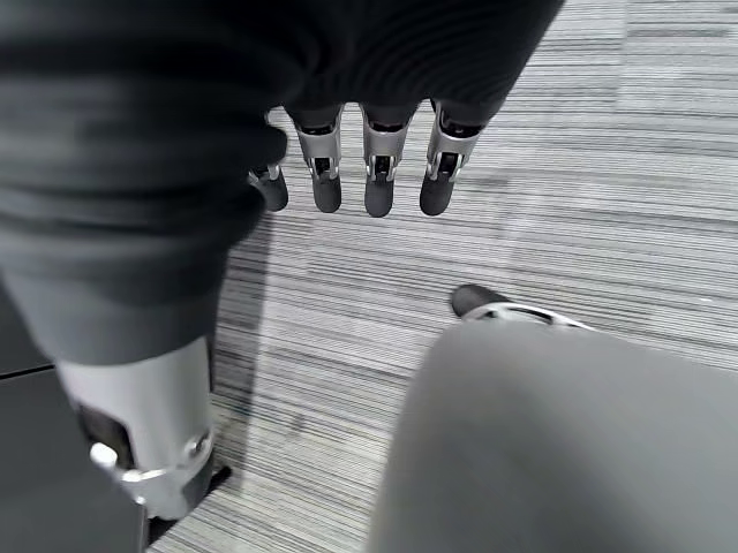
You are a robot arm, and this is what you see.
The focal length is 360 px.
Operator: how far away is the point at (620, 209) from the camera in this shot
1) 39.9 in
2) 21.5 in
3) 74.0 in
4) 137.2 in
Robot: 2)
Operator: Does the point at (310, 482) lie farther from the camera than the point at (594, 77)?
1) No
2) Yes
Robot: 2)
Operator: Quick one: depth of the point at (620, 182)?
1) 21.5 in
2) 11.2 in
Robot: 1)
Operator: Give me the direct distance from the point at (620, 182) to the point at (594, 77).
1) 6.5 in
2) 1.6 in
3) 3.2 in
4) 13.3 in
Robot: 1)
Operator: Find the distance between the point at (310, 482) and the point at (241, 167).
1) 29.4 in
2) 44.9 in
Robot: 1)
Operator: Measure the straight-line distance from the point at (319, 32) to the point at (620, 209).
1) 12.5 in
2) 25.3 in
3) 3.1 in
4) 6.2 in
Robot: 2)
